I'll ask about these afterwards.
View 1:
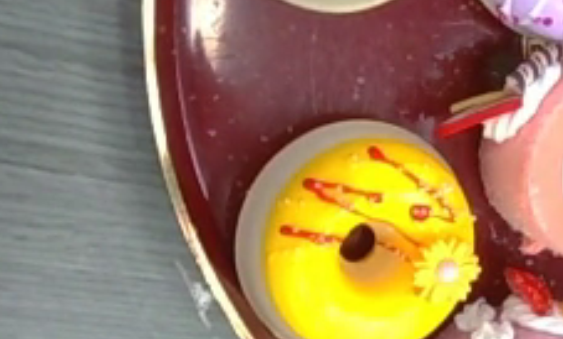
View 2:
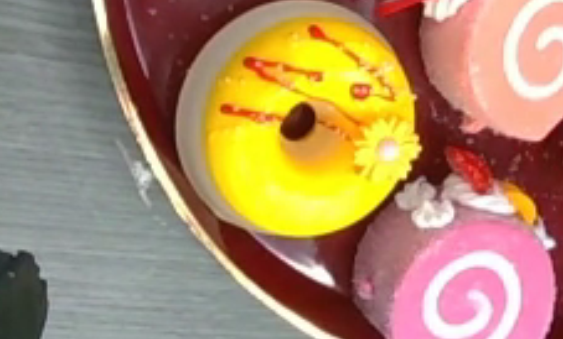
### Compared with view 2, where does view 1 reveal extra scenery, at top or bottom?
top

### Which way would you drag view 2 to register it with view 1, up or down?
down

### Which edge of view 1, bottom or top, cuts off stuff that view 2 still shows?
bottom

